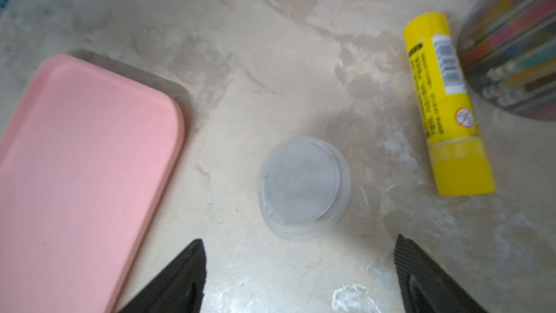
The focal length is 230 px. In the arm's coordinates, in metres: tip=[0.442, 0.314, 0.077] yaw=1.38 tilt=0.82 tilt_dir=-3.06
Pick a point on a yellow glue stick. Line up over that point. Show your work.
Yellow glue stick: at (457, 151)
Spot straight below the gripper: (326, 239)
Error right in the picture ≈ 0.073 m
Error up in the picture ≈ 0.045 m
Picture right, in the arm's axes = (cos(yaw), sin(yaw)) = (cos(1.38), sin(1.38)) = (0.190, 0.982)
Picture up, in the arm's axes = (-sin(yaw), cos(yaw)) = (-0.982, 0.190)
Move = error right × picture right + error up × picture up = 0.073 × (0.190, 0.982) + 0.045 × (-0.982, 0.190) = (-0.030, 0.080) m
Goal = tip + move = (0.442, 0.314) + (-0.030, 0.080) = (0.412, 0.394) m
Distance to move = √((-0.030)² + 0.080²) = 0.085 m
Already lined up (within 0.02 m)? 0.085 ≥ 0.02, so no
